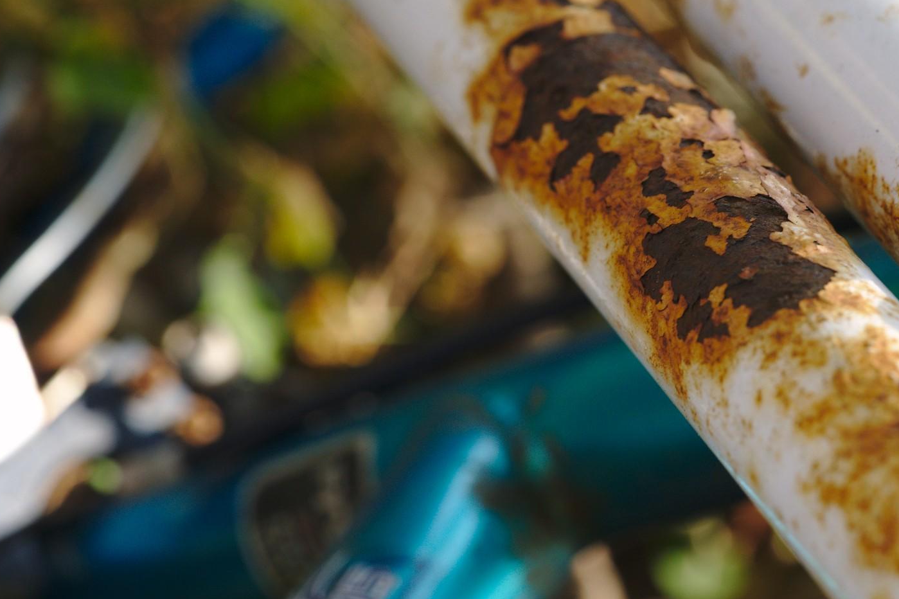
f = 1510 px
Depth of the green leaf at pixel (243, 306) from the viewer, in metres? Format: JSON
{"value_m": 0.419}
